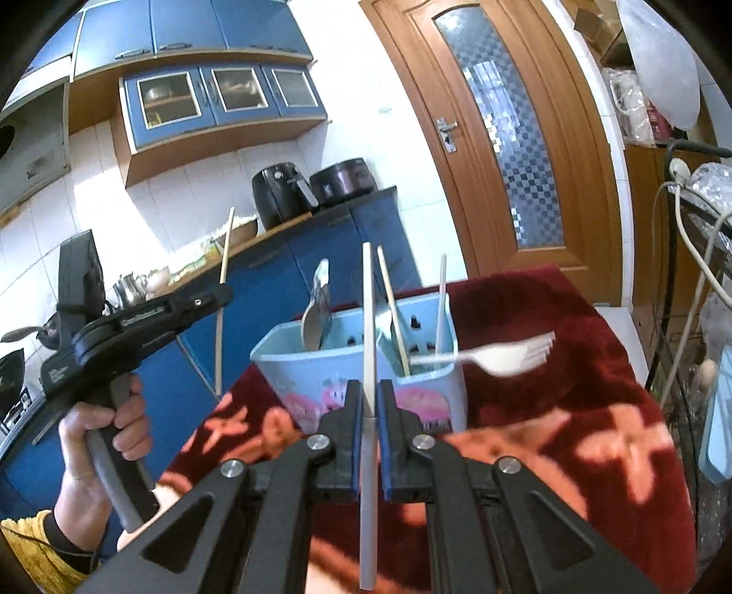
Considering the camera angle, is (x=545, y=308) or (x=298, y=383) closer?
(x=298, y=383)

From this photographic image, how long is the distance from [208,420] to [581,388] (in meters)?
0.50

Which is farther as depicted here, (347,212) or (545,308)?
(347,212)

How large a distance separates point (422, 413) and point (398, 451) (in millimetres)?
158

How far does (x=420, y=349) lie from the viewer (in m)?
0.26

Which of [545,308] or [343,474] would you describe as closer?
[343,474]

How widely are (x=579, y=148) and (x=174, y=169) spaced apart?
181.7 centimetres

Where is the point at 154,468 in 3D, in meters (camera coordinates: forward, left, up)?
(0.507, 0.570, -0.406)

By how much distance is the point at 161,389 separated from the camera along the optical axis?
1.843 feet

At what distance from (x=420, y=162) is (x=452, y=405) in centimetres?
134.7

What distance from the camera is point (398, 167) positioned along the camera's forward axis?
4.318 feet

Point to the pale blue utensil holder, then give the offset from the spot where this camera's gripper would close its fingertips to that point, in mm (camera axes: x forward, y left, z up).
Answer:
[320, 370], offset (99, 39, -8)

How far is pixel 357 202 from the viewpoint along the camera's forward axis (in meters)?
1.17

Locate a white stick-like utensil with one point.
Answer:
(368, 347)

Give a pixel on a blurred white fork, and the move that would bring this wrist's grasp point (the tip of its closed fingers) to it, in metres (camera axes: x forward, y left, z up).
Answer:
(508, 354), offset (0.028, -0.086, 0.013)

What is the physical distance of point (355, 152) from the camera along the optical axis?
54.05 inches

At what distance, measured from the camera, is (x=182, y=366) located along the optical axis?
2.022 ft

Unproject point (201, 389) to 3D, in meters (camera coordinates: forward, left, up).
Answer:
(0.656, 0.452, -0.200)

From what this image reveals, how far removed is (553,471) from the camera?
14.9 centimetres

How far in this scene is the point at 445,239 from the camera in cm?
141.3

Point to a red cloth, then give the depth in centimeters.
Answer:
[572,402], 20.1 centimeters
